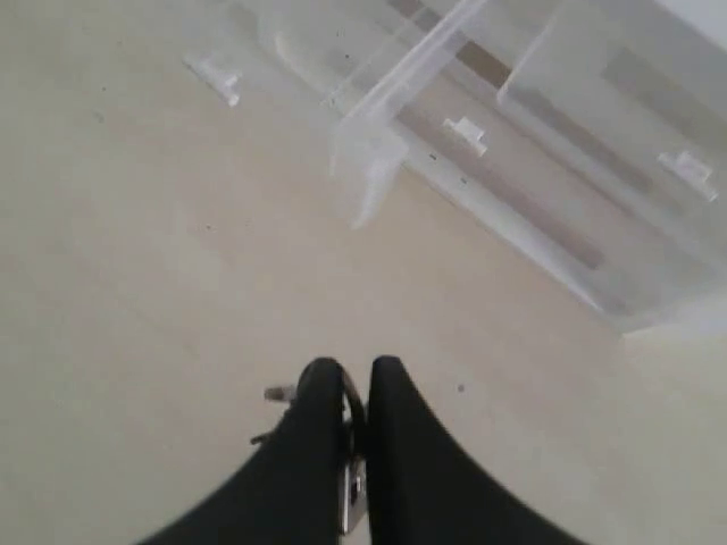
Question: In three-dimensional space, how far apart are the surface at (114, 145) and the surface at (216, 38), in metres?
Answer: Approximately 0.12 metres

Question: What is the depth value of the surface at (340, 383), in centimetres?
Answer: Approximately 10 centimetres

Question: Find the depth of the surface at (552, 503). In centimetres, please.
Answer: Approximately 37 centimetres

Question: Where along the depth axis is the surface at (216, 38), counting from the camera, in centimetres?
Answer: Approximately 45 centimetres

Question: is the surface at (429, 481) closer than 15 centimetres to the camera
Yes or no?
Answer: Yes

